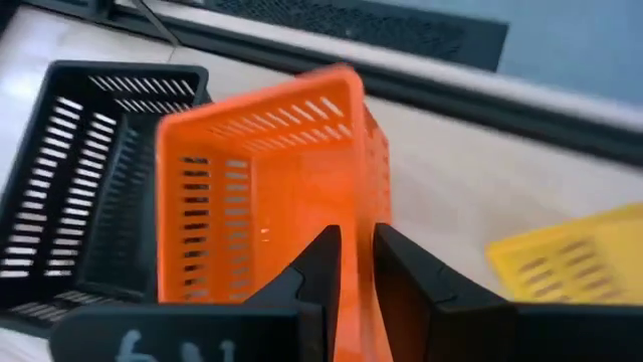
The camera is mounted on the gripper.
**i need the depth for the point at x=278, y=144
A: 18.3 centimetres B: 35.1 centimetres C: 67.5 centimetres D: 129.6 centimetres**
A

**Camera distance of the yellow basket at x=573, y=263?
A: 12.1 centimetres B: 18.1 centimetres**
B

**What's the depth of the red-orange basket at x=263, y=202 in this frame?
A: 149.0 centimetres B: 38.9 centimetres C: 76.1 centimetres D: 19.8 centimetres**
D

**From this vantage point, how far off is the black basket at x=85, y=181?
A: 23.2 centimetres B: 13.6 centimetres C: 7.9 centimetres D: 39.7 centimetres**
A

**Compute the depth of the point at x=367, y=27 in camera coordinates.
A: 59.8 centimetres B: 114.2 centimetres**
A

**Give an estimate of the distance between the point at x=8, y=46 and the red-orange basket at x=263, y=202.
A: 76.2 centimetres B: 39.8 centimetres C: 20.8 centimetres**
B

